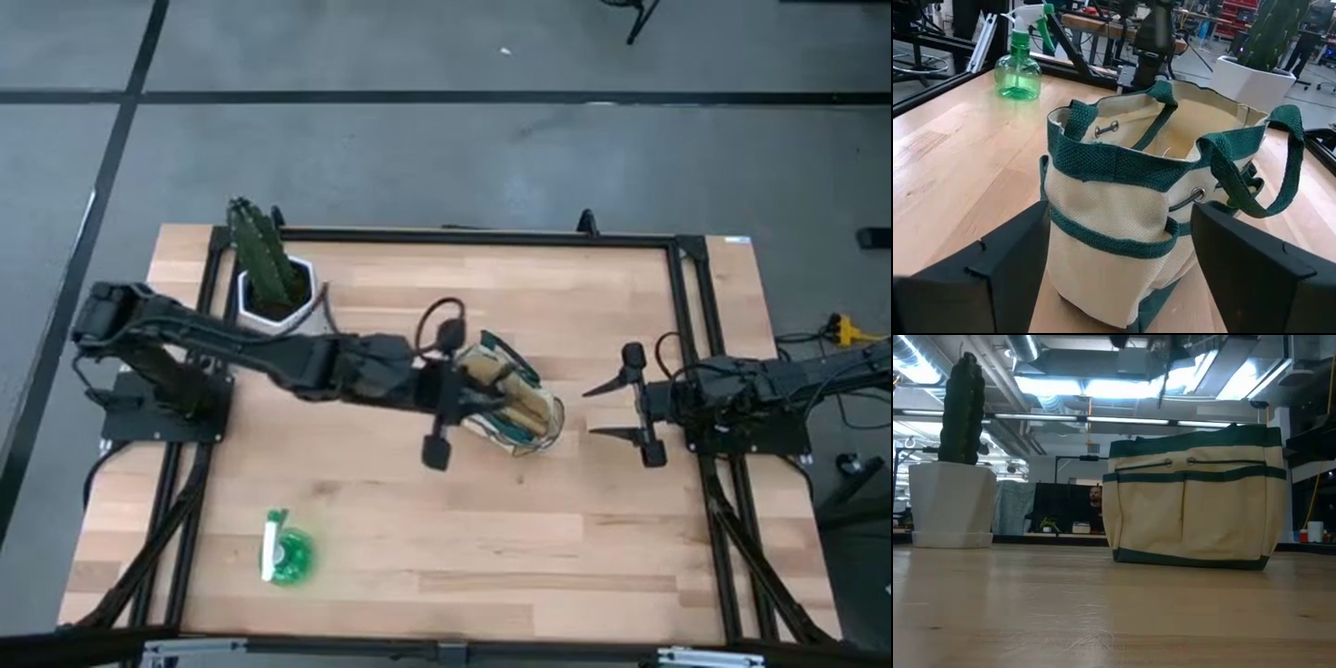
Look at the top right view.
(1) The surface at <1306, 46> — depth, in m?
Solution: 4.635 meters.
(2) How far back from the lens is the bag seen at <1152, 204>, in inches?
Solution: 6.1 inches.
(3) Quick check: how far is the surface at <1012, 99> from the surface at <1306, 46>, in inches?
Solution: 211.6 inches.
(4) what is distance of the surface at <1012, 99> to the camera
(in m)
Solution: 0.544 meters.
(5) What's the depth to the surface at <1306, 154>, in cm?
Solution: 62.1 centimeters.
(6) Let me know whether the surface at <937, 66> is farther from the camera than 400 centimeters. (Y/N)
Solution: N.
